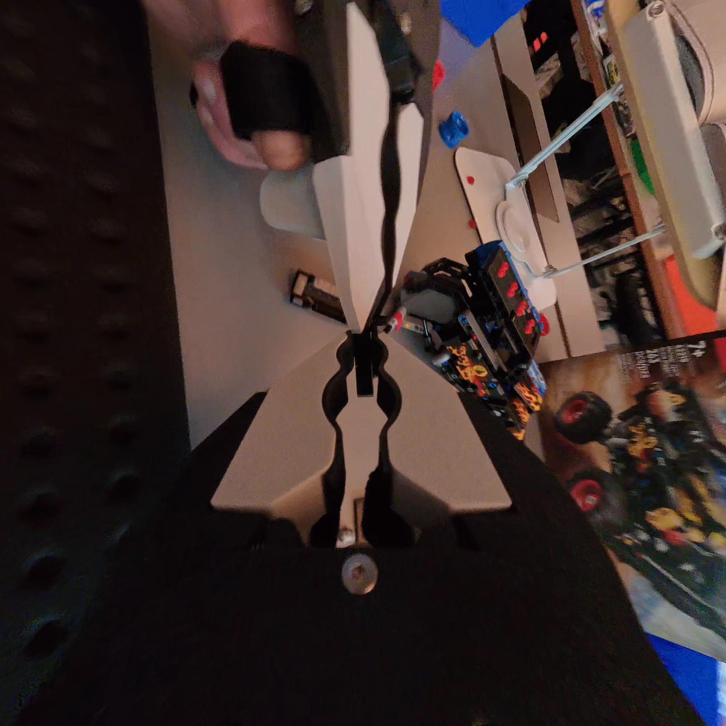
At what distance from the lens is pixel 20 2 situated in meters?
0.133

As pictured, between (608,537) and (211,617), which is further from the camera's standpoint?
(608,537)

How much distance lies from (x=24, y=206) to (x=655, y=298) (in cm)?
196.1

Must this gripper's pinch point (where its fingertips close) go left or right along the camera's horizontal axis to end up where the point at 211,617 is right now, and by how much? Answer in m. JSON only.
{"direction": "left", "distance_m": 0.023}

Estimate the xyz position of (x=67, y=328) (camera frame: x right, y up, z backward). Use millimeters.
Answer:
(-120, 14, -123)

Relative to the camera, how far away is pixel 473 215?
0.369 meters

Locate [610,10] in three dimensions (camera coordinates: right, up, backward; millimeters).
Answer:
(220, 314, -271)

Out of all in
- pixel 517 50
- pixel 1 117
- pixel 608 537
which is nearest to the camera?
pixel 1 117

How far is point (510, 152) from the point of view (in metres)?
0.476

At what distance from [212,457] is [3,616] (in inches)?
4.19

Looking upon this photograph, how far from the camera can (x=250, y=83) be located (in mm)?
102

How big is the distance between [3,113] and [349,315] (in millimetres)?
162

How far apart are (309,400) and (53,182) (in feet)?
0.491

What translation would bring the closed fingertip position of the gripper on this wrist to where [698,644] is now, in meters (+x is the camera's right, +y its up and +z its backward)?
(0.276, -0.246, -0.098)

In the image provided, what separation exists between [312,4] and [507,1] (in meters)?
0.554

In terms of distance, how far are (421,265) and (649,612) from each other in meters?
0.380

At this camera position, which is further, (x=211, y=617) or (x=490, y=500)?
(x=490, y=500)

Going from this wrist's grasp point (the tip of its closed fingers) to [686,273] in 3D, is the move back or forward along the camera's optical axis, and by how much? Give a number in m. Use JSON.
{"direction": "forward", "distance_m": 0.123}

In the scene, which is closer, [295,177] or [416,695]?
[416,695]

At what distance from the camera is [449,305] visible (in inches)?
8.98

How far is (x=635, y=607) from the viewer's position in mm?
283

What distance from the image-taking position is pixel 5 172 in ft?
0.396

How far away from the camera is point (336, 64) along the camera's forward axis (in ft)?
0.292

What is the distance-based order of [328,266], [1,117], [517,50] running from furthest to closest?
[517,50], [328,266], [1,117]

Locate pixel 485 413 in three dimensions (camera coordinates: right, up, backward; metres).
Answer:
(0.035, -0.014, -0.087)

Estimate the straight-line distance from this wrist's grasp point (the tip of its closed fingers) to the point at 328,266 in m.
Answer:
0.102

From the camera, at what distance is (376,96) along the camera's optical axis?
10.8 centimetres
